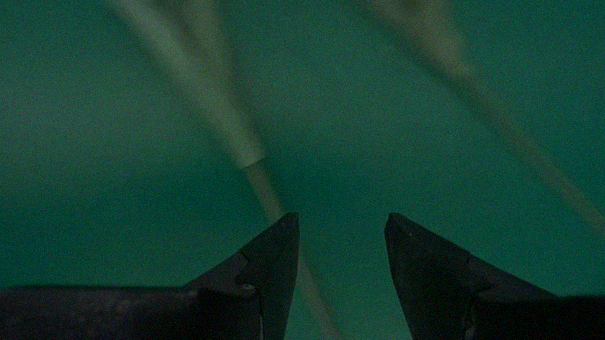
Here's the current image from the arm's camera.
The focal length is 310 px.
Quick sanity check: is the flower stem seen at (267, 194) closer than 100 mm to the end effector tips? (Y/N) Y.
